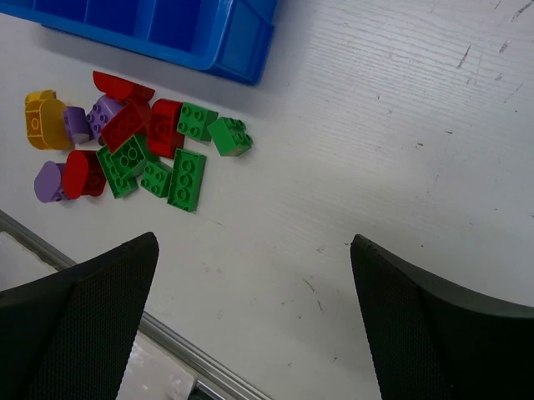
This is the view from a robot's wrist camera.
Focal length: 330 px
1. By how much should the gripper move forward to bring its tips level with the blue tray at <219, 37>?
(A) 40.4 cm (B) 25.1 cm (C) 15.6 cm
(C) 15.6 cm
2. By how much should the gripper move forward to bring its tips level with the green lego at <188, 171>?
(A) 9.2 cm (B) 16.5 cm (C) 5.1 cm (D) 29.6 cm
(B) 16.5 cm
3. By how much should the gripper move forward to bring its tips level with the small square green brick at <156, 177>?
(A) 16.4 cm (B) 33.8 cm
(A) 16.4 cm
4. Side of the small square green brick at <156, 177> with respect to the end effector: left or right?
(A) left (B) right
(A) left
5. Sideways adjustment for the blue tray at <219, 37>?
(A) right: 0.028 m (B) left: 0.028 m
(B) left: 0.028 m
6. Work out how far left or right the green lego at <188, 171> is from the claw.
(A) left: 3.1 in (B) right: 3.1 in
(A) left: 3.1 in
